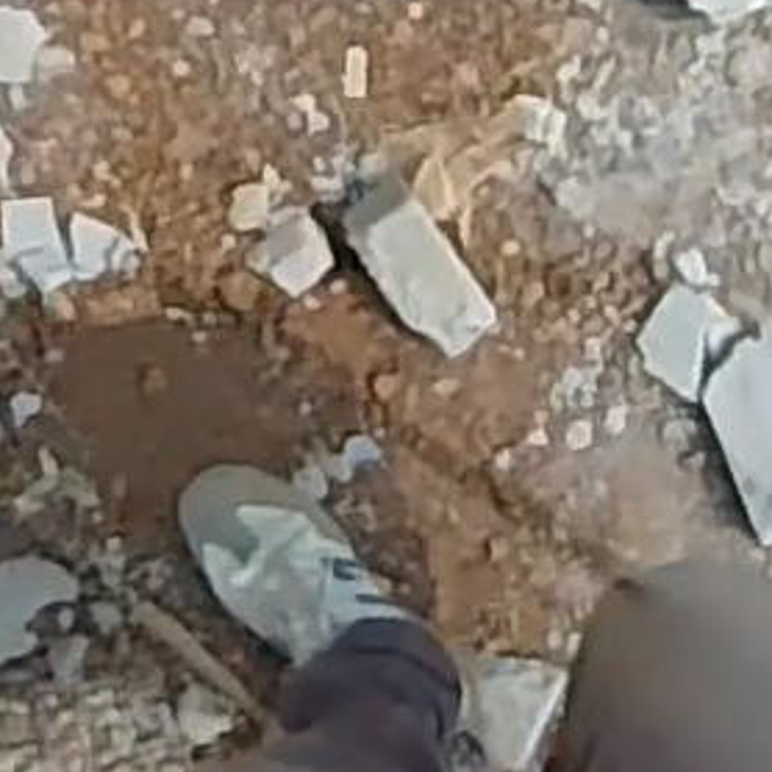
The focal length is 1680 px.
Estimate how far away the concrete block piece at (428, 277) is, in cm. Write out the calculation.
Endpoints: (360, 189), (471, 349)
True span ~ 15.4 cm
Span in the image = sqrt((471 - 360)**2 + (349 - 189)**2) = 195 px
Distance = focal length * true span / span in the image = 1680 * 15.4 / 195 = 132.7 cm
